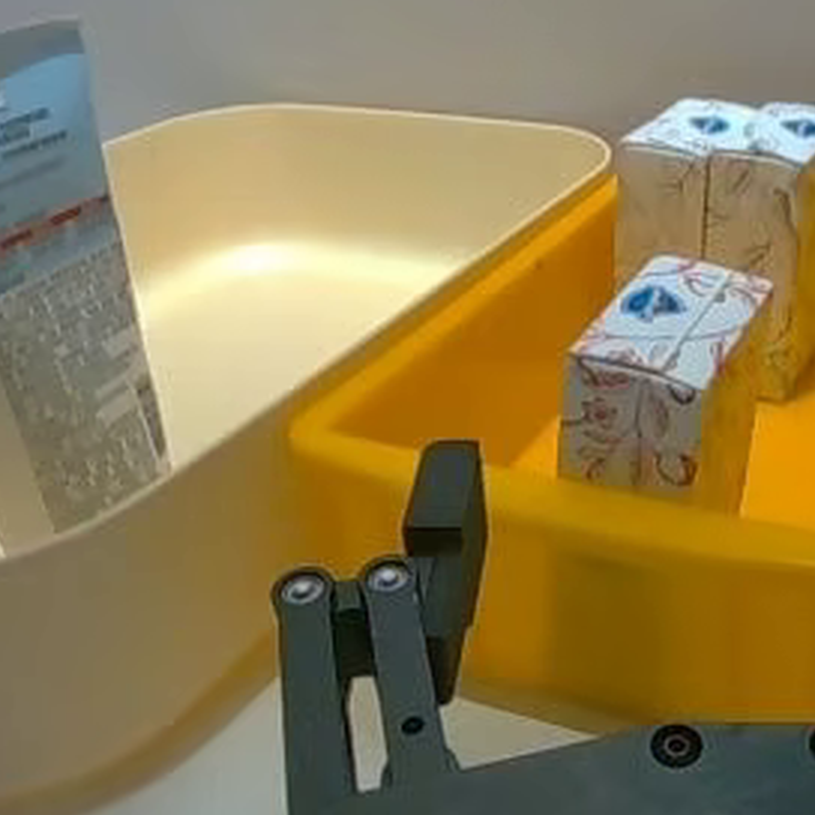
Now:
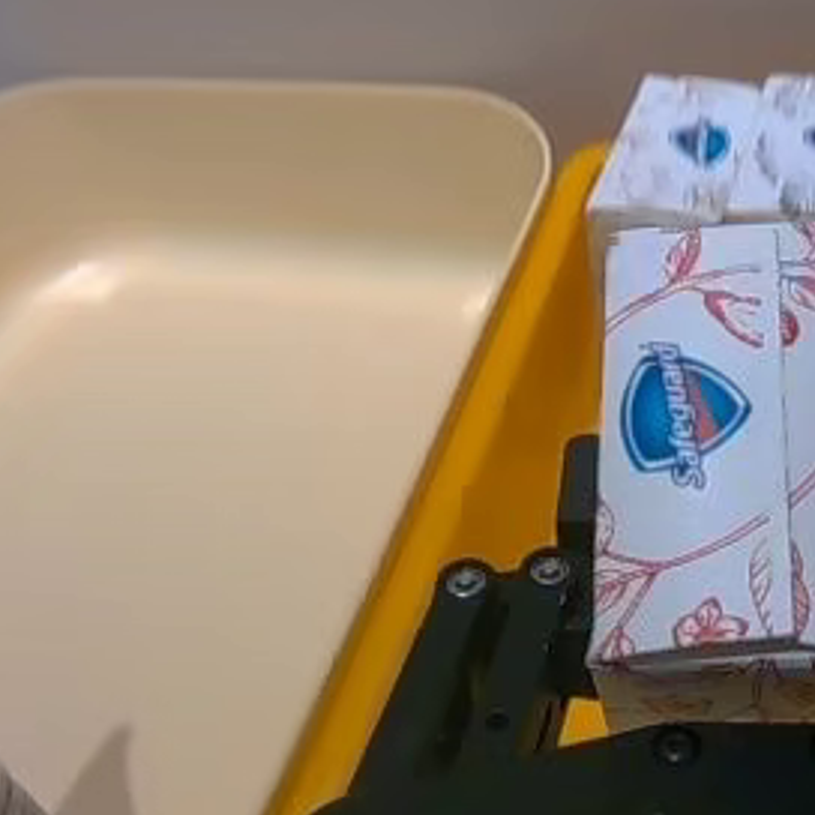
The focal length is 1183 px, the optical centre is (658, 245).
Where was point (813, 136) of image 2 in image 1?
[786, 124]
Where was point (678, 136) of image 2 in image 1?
[694, 120]
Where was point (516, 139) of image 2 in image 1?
[591, 157]
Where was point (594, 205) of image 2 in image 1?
[624, 140]
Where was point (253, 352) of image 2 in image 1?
[366, 306]
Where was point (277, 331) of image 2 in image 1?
[388, 297]
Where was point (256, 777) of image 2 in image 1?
hidden
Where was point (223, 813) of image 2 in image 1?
hidden
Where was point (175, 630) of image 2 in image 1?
hidden
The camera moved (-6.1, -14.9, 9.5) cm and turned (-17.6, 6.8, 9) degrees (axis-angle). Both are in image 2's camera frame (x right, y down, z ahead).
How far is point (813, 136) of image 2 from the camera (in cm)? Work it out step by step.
Match in image 1: (786, 124)
Lens distortion: small
Corrected for the turn = (786, 124) rotated by (17.6, -6.8, -9) degrees = (597, -274)
Parallax in y = -274 − 136 = -410 px
Pixels from centre = -274 − 245 = -519 px
Depth = (focal length × move down − pixels from centre × move ahead) / parallax = (1183 × (-14.9) − (-519) × 9.5) / (-410) = (-17626.7 − (-4930.5)) / (-410) = -12696.2 / (-410) = 31.0 cm
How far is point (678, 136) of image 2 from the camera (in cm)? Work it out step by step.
Match in image 1: (694, 120)
Lens distortion: small
Corrected for the turn = (694, 120) rotated by (17.6, -6.8, -9) degrees = (497, -266)
Parallax in y = -266 − 136 = -402 px
Pixels from centre = -266 − 245 = -511 px
Depth = (focal length × move down − pixels from centre × move ahead) / parallax = (1183 × (-14.9) − (-511) × 9.5) / (-402) = (-17626.7 − (-4854.5)) / (-402) = -12772.2 / (-402) = 31.8 cm
